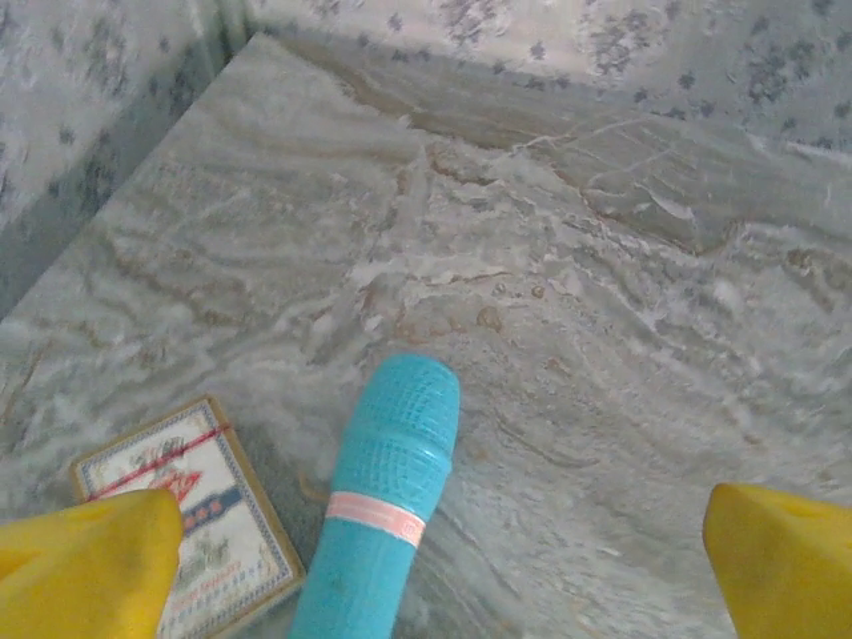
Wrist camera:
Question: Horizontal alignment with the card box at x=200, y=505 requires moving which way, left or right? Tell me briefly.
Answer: Going by the photo, left.

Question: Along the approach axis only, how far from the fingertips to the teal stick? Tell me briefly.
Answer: 68 millimetres in the pointing direction.

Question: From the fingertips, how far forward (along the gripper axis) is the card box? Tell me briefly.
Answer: About 78 millimetres.

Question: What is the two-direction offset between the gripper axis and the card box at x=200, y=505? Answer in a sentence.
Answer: Move 91 millimetres to the left and 77 millimetres down.

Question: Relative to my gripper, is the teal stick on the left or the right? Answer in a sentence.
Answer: That's left.

